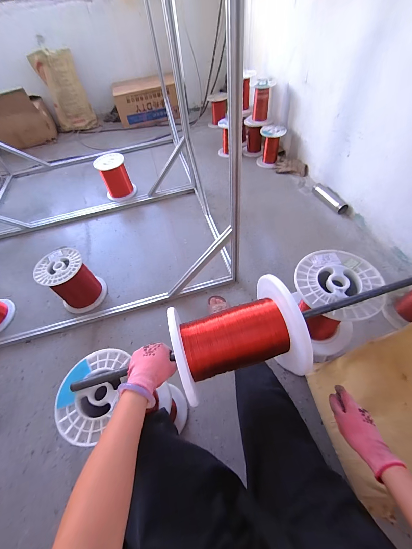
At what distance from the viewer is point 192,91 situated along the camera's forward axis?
6.731 feet

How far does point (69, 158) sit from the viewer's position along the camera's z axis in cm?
194.7

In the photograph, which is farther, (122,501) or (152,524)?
(152,524)

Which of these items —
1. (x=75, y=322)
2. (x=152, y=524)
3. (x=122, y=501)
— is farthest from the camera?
(x=75, y=322)

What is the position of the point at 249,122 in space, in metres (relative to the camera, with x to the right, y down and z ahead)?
(0.313, -1.089, 1.653)

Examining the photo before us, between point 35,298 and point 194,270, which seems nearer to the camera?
point 194,270

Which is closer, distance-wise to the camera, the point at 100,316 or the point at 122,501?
the point at 122,501

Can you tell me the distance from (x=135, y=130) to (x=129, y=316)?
1.88 meters

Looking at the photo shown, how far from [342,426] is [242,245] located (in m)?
0.86

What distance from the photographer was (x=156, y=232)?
1.37 m

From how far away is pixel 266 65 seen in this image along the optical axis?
1600mm

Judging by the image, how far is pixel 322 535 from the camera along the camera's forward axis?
0.34 metres

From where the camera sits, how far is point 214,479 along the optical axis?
1.593ft

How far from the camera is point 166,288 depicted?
3.627 ft

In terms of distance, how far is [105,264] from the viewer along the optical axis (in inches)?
49.28

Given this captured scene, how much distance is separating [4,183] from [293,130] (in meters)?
2.20

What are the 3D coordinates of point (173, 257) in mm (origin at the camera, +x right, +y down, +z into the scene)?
(-175, -93, 1229)

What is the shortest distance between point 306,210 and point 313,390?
1.04 meters

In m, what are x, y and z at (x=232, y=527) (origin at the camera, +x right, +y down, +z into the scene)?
(0.044, 0.422, 0.386)

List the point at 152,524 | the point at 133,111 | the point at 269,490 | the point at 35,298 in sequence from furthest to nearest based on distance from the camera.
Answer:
the point at 133,111
the point at 35,298
the point at 269,490
the point at 152,524

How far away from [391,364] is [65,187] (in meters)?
2.06

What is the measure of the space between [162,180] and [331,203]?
40.66 inches

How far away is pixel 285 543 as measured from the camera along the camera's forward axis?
0.33m
